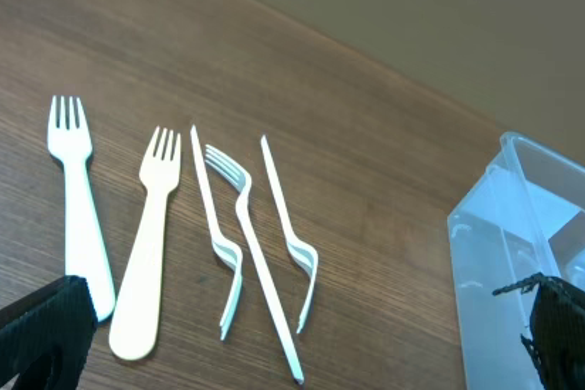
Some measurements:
fingertip line-up move for the utensil @ <135, 321> - 9.1 centimetres left, 11.5 centimetres down
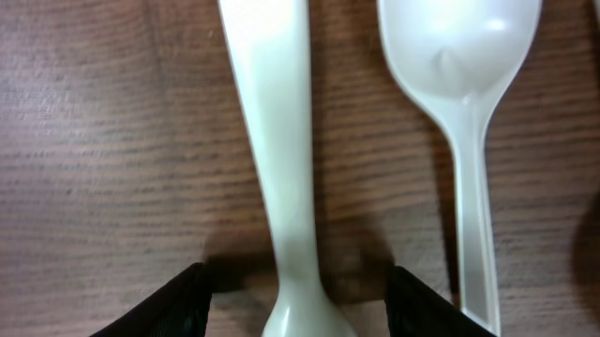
fingertip line-up move for the utensil @ <457, 41> - 4.0 centimetres right, 6.8 centimetres up
